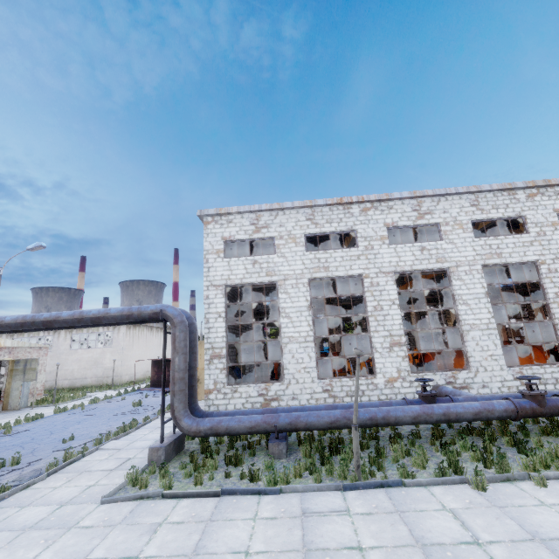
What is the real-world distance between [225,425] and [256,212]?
1090 cm

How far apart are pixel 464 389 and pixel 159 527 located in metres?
13.4

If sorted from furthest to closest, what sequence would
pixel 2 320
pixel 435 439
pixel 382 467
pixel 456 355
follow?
pixel 456 355 → pixel 2 320 → pixel 435 439 → pixel 382 467

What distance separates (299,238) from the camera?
15.4 meters

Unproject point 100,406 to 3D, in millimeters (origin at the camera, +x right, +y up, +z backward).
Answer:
(-13670, -9726, -21391)

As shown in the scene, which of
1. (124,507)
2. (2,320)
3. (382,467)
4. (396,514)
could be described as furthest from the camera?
(2,320)

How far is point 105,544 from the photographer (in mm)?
5426

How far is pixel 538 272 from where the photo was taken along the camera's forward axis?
1444 centimetres

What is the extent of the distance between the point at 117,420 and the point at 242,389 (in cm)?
842

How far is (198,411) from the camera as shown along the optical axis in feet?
34.4

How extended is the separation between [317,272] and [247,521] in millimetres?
10886

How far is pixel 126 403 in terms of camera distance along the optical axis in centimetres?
2220

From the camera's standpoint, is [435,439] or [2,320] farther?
[2,320]

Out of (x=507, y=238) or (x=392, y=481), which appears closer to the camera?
(x=392, y=481)

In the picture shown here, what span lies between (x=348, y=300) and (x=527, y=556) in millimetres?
28642

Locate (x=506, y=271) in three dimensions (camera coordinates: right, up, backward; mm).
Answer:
(26381, 966, -32531)

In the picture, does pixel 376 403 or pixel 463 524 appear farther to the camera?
pixel 376 403

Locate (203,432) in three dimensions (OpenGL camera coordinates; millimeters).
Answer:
(-2507, -5086, -9273)

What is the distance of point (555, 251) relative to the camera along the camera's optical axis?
14.5 m

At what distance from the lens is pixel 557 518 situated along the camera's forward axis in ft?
17.4

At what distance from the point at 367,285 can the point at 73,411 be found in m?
21.6

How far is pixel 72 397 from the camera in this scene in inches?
1025

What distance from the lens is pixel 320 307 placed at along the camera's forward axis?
1250 inches
